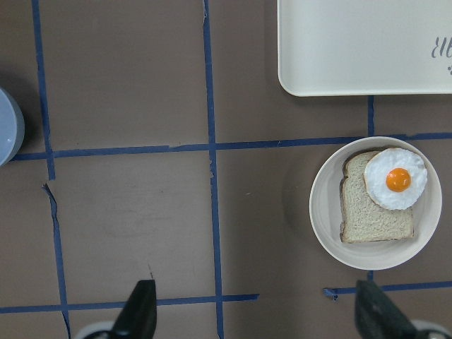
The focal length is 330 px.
Q1. How far to the side of the end effector does the bread at column 368, row 222 lie?
a: 0.194 metres to the left b: 0.194 metres to the right
A1. b

Q2. Measure the sideways offset of the plate at column 376, row 254 from the jaws.
a: 0.212 metres to the right b: 0.212 metres to the left
A2. a

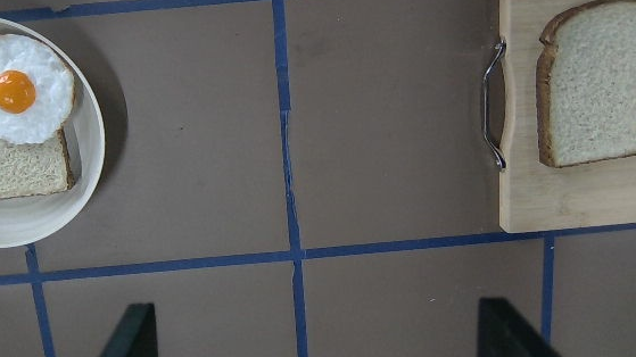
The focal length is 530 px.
Q3. How far to the side of the end effector does the bread at column 586, row 64 lie?
a: 0.245 metres to the right b: 0.245 metres to the left
A3. a

Q4. Measure the sideways offset of the plate at column 17, row 221 from the jaws.
a: 0.241 metres to the left b: 0.241 metres to the right
A4. a

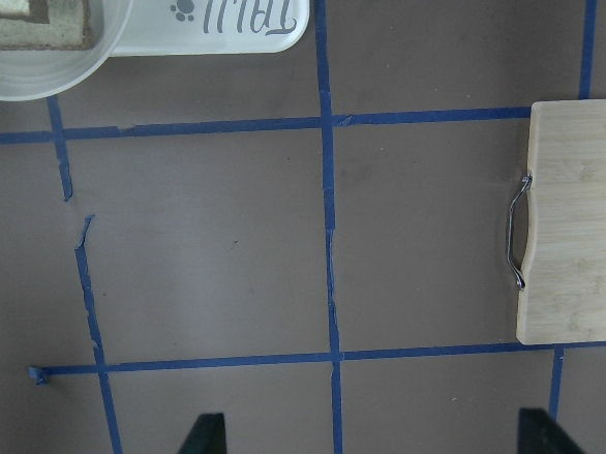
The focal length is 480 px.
Q5. How far to the side of the end effector does the bread at column 67, row 31 lie?
a: 0.209 metres to the left b: 0.209 metres to the right
A5. a

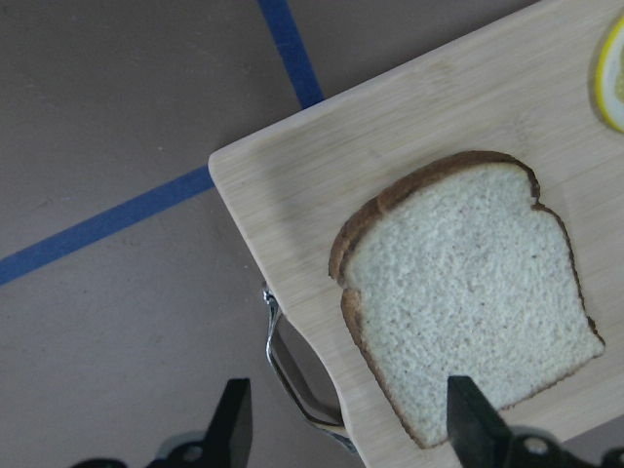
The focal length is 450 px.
Q6. How far to the side of the end effector does the bread at column 453, row 270 lie?
a: 0.048 metres to the right b: 0.048 metres to the left
A6. a

